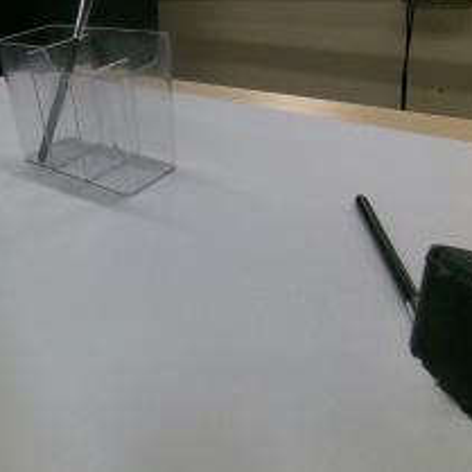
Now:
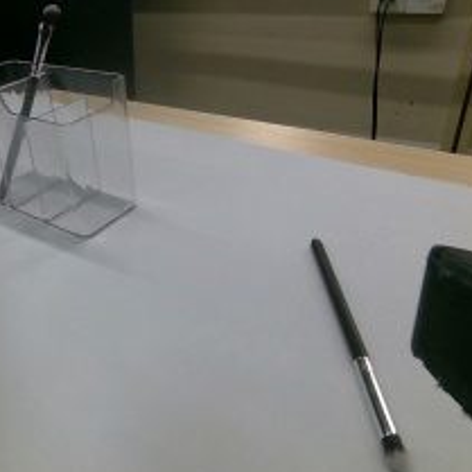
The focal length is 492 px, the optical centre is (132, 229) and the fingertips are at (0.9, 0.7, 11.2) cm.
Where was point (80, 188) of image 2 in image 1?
[120, 151]
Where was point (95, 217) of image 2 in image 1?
[137, 177]
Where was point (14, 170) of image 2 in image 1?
[55, 131]
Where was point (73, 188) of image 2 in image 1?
[113, 151]
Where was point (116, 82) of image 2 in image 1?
[161, 40]
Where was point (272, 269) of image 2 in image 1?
[316, 223]
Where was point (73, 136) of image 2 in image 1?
[116, 96]
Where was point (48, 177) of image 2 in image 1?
[88, 142]
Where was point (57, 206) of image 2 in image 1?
[98, 167]
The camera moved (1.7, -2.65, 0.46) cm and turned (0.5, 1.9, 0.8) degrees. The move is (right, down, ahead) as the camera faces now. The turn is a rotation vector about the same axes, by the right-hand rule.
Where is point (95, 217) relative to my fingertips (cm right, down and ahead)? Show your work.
Match in image 1: (137, 177)
Lens distortion: small
Corrected for the turn = (137, 177) rotated by (-0.5, -1.9, -0.8) degrees = (120, 181)
Shift in y = 181 - 217 = -36 px
Pixels from centre = 181 - 229 = -48 px
Depth = (focal length * move down - pixels from centre * move ahead) / shift = (492 * (-2.65) - (-48) * 0.46) / (-36) = (-1303.8 - (-22.08)) / (-36) = -1281.72 / (-36) = 35.6 cm
Right of the camera = (x - centre x) * depth / focal length = (95 - 132) * 35.6 / 492 = -2.7 cm
Down from the camera = (y - centre y) * depth / focal length = (217 - 229) * 35.6 / 492 = -0.9 cm
From the fingertips = (right, down, depth) - fingertips = (-2.7, -0.9, 35.6) - (0.9, 0.7, 11.2) = (-3.6, -1.6, 24.4) cm
Between the fingers? no
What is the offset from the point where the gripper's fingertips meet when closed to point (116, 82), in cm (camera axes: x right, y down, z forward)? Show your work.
Match in image 1: (161, 40)
Lens distortion: small
Corrected for the turn = (161, 40) rotated by (-0.5, -1.9, -0.8) degrees = (142, 45)
Shift in y = 45 - 82 = -37 px
Pixels from centre = 45 - 229 = -184 px
Depth = (focal length * move down - pixels from centre * move ahead) / shift = (492 * (-2.65) - (-184) * 0.46) / (-37) = (-1303.8 - (-84.64)) / (-37) = -1219.16 / (-37) = 33.0 cm
Right of the camera = (x - centre x) * depth / focal length = (116 - 132) * 33.0 / 492 = -1.1 cm
Down from the camera = (y - centre y) * depth / focal length = (82 - 229) * 33.0 / 492 = -9.9 cm
From the fingertips = (right, down, depth) - fingertips = (-1.1, -9.9, 33.0) - (0.9, 0.7, 11.2) = (-2.0, -10.6, 21.8) cm
Between the fingers? no
